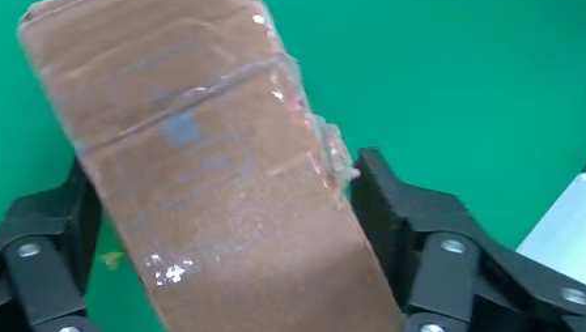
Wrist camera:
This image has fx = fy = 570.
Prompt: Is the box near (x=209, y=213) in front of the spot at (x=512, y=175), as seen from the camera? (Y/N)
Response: Y

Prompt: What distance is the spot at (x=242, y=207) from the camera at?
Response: 0.134 m or so.

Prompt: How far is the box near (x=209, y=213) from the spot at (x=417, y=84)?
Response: approx 0.143 m

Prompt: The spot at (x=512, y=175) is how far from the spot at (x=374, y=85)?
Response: The distance is about 0.074 m.

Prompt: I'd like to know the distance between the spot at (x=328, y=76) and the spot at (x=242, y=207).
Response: About 0.115 m, straight-line.

